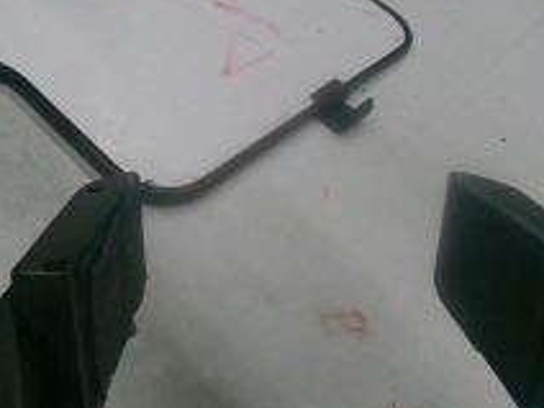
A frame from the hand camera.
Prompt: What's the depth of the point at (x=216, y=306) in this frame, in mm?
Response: 150

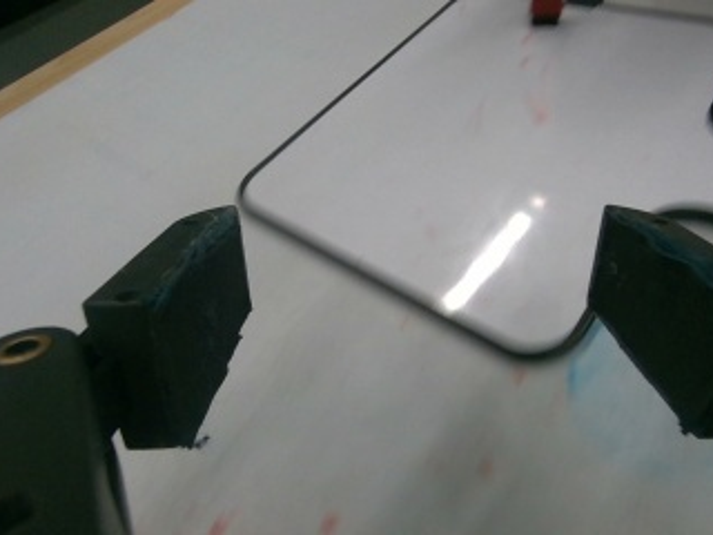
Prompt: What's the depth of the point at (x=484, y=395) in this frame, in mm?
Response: 142

